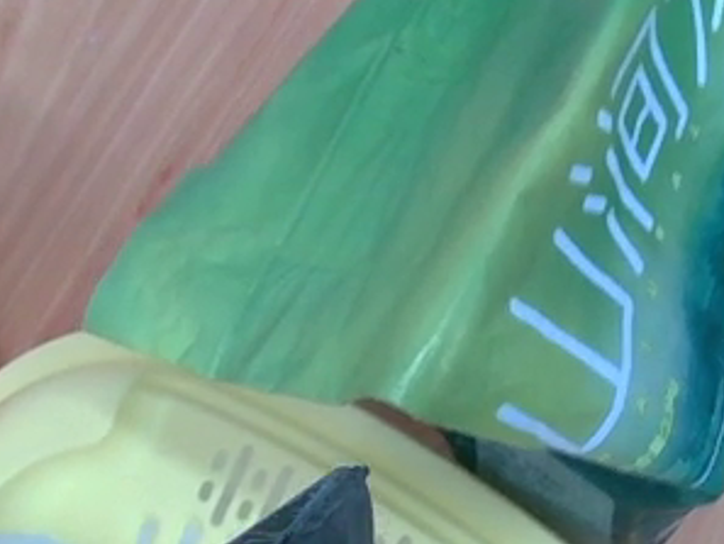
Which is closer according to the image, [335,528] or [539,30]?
[335,528]

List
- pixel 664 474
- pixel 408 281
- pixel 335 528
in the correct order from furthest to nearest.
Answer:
pixel 664 474 → pixel 408 281 → pixel 335 528

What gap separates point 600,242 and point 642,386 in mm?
33

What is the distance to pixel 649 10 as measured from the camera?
20.9 cm

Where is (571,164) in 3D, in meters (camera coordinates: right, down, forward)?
(0.039, -0.020, 0.196)

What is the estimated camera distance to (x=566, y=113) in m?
0.194

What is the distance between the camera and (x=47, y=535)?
33.2cm

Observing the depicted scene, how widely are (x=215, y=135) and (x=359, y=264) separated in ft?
0.769

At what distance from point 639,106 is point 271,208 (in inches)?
3.23

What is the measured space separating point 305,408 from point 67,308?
16.1cm

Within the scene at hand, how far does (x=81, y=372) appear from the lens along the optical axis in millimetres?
333

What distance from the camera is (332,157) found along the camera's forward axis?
24.1 cm

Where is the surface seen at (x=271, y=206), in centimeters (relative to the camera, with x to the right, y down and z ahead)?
(-1.8, -1.4, 23.9)

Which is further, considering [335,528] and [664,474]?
[664,474]

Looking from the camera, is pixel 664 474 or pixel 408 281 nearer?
pixel 408 281

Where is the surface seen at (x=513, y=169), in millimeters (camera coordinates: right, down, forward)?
(28, -19, 194)

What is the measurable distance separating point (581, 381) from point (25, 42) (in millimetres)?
342

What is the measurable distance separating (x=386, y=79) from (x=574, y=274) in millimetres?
70

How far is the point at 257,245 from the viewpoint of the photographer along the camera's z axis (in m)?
0.235

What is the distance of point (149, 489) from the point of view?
0.318m

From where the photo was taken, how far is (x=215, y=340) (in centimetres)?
22.6

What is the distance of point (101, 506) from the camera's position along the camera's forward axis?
32.3 centimetres

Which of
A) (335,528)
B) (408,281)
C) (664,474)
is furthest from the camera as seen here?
(664,474)
